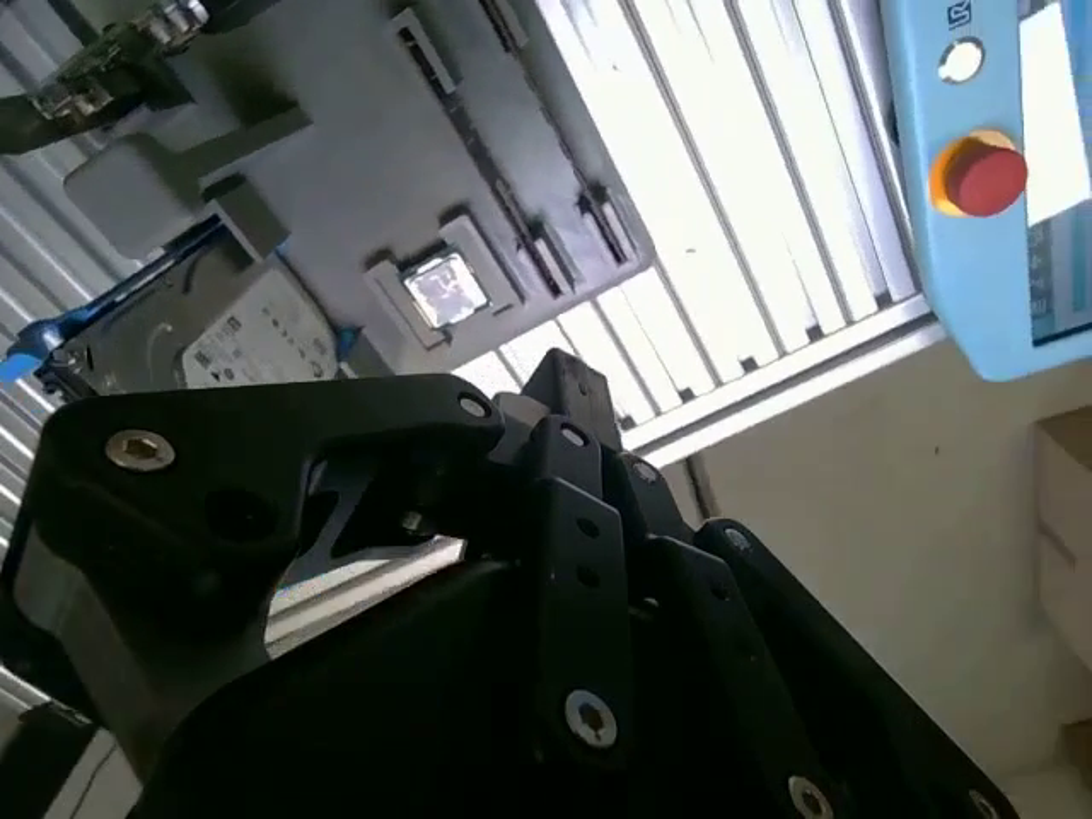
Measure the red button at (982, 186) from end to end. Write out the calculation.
Real span ≈ 2.8 cm
Edges: (975, 214), (993, 147)
Span in pixels = √((993 - 975)² + (214 - 147)²) = 69 px
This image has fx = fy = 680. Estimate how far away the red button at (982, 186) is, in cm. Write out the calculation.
Distance from the camera = focal length · real span / span in pixels = 680 · 2.8 / 69 = 27.6 cm
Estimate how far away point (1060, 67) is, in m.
0.284
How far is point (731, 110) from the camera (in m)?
0.320
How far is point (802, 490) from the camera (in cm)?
142.0
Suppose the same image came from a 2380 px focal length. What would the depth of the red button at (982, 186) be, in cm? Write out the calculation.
Distance from the camera = focal length · real span / span in pixels = 2380 · 2.8 / 69 = 96.6 cm
